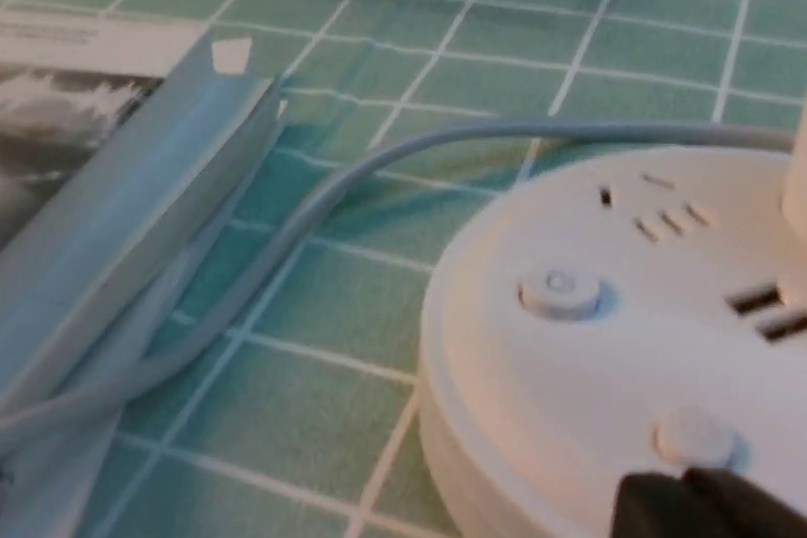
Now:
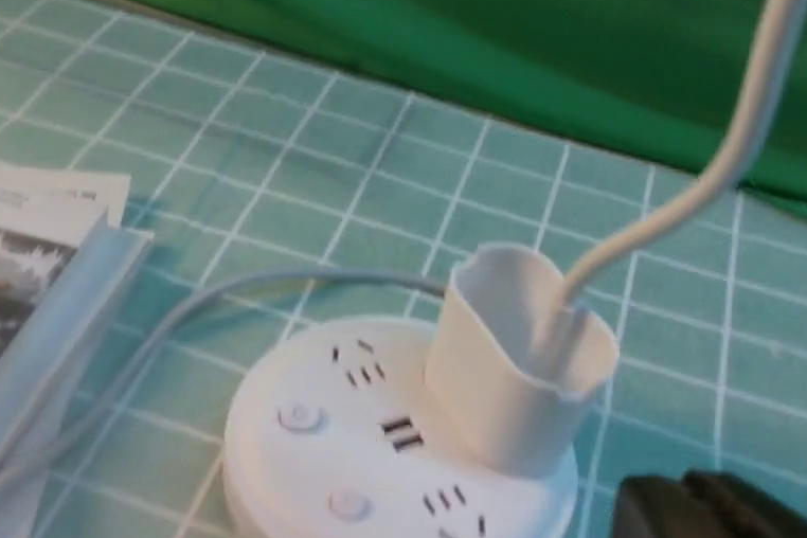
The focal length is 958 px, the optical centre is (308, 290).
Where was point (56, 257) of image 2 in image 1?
[131, 92]
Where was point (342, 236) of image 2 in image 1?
[570, 92]
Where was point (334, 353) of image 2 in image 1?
[602, 195]
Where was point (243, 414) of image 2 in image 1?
[449, 296]
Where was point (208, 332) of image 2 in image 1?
[377, 222]
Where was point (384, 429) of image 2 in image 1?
[734, 307]
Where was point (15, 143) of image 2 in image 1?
hidden
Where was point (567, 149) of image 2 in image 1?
out of view
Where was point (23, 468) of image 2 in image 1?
[67, 400]
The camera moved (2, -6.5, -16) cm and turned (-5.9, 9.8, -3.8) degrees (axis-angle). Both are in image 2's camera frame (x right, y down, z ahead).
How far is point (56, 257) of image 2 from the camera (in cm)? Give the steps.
Same point in image 1: (131, 92)
Lens distortion: small
With the camera's turn undone = (131, 92) rotated by (5.9, -9.8, 3.8) degrees = (-35, -44)
Parallax in y = -44 - 257 = -301 px
Pixels from centre = -44 - 290 = -334 px
Depth = (focal length * move down - pixels from centre * move ahead) / parallax = (958 * (-6.5) - (-334) * (-16)) / (-301) = (-6227 - 5344) / (-301) = -11571 / (-301) = 38.4 cm
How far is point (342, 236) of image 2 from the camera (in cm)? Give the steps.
Same point in image 1: (570, 92)
Lens distortion: small
With the camera's turn undone = (570, 92) rotated by (5.9, -9.8, 3.8) degrees = (420, 7)
Parallax in y = 7 - 236 = -229 px
Pixels from centre = 7 - 290 = -283 px
Depth = (focal length * move down - pixels from centre * move ahead) / parallax = (958 * (-6.5) - (-283) * (-16)) / (-229) = (-6227 - 4528) / (-229) = -10755 / (-229) = 47.0 cm
